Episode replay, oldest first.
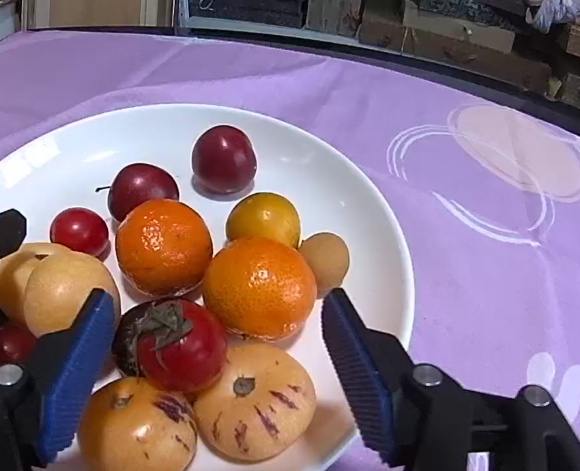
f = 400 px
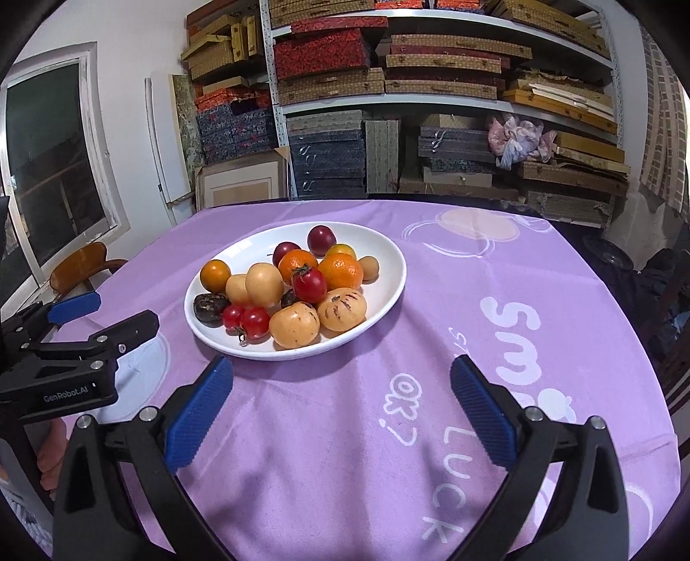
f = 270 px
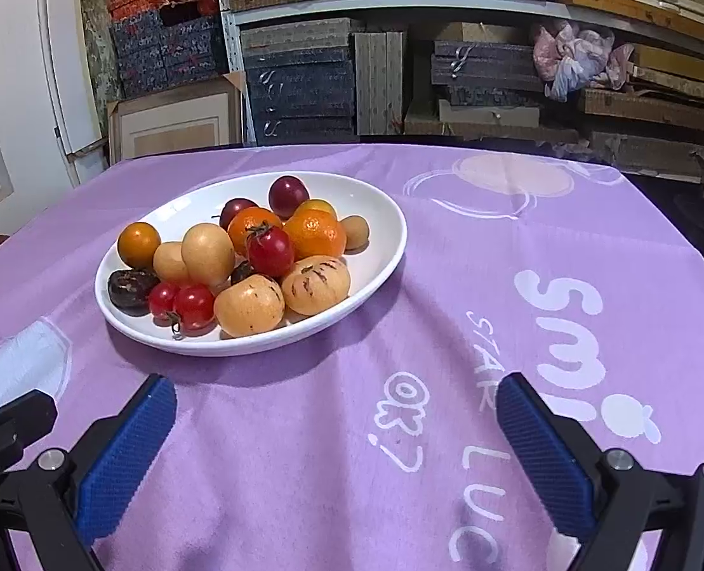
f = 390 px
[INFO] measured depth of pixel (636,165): 1.020 m
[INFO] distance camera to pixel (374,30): 1.141 m
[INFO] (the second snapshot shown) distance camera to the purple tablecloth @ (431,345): 0.222 m
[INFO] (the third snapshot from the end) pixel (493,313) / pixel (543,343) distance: 0.041 m
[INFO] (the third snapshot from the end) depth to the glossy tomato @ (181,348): 0.119 m
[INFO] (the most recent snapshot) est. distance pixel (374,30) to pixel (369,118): 0.328 m
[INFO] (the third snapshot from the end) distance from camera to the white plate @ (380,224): 0.209 m
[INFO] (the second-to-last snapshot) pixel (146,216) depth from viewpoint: 1.152 m
